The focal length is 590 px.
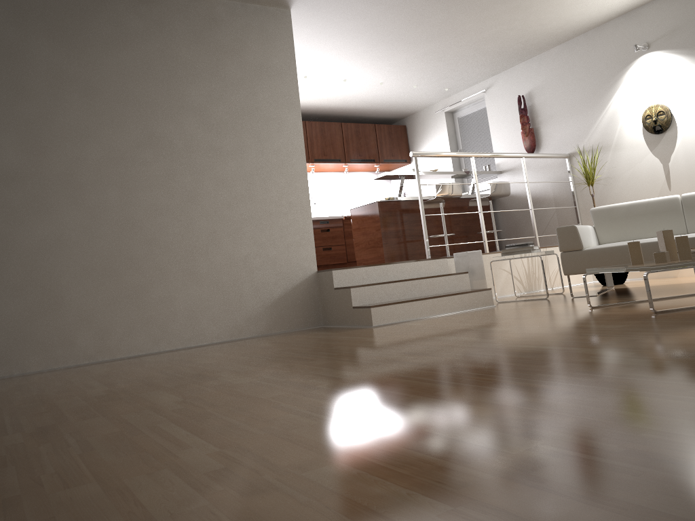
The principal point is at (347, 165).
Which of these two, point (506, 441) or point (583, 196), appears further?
point (583, 196)

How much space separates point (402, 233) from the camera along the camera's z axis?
7.07 meters

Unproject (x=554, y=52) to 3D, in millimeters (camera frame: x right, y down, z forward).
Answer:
(2497, -1364, 7180)

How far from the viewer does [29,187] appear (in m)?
3.99

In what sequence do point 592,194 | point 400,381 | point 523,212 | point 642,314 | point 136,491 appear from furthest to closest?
point 523,212 > point 592,194 > point 642,314 > point 400,381 > point 136,491

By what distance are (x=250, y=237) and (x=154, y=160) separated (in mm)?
949

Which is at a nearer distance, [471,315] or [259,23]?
[471,315]

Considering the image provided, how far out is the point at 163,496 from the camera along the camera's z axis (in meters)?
1.15

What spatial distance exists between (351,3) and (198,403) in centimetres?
410

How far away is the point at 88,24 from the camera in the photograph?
14.5ft

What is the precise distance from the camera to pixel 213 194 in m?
4.64

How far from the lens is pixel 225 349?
3923mm

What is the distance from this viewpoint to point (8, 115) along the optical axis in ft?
13.2

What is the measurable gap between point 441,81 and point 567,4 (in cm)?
227

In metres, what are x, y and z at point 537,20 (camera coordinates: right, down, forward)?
(2.01, -1.53, 6.30)

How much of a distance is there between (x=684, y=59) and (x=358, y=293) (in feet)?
13.2

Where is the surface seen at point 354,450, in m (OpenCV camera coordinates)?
(0.02, 0.63, 1.31)

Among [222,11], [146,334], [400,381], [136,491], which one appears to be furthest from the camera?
[222,11]

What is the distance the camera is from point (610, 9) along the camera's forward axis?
20.4ft

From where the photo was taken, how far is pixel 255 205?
4.81 metres

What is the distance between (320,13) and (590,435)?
4799mm

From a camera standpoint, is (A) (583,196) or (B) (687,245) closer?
(B) (687,245)

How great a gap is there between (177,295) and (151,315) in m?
0.22
